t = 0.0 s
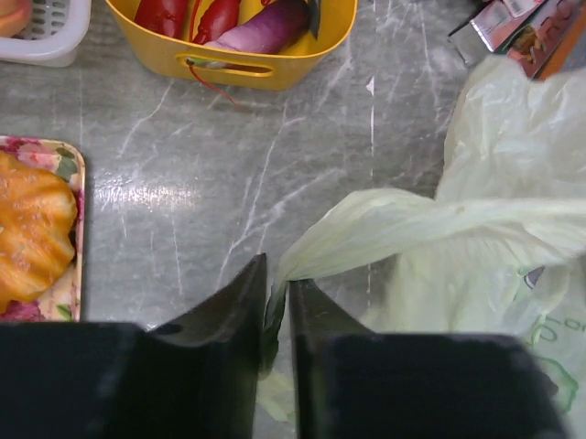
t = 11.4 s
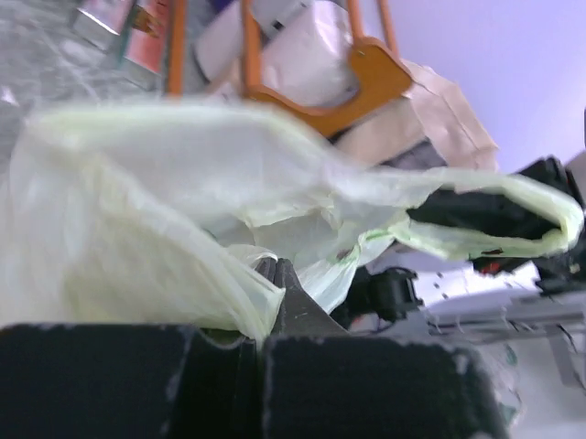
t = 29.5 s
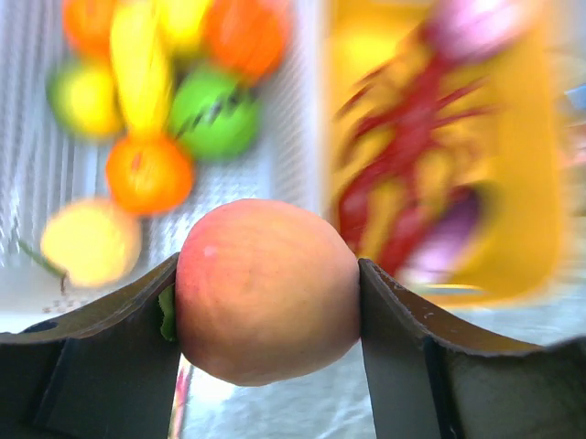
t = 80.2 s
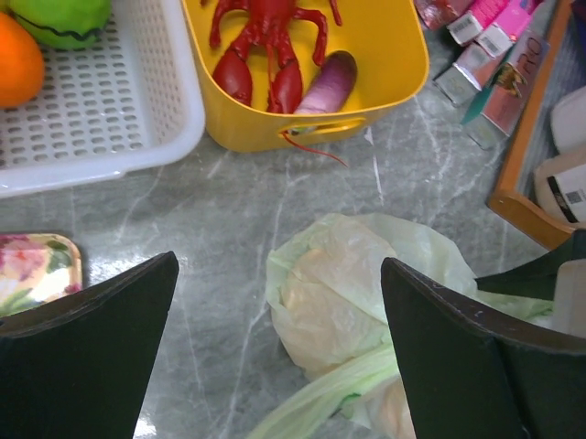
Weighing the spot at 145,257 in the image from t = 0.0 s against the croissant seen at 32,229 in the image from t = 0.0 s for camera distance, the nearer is the croissant seen at 32,229 in the image from t = 0.0 s.
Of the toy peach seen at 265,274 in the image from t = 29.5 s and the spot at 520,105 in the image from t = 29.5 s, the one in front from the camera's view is the toy peach seen at 265,274 in the image from t = 29.5 s.
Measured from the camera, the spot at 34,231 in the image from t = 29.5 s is 29.9 centimeters away.
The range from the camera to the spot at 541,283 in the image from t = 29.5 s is 28.9 centimeters.
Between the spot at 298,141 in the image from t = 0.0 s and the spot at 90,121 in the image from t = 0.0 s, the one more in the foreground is the spot at 90,121 in the image from t = 0.0 s.
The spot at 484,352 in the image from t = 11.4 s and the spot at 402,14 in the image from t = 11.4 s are 79.6 centimeters apart.
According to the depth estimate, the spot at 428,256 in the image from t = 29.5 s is 32.4 centimeters from the camera.
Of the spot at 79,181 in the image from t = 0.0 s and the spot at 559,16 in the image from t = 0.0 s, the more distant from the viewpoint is the spot at 559,16 in the image from t = 0.0 s.
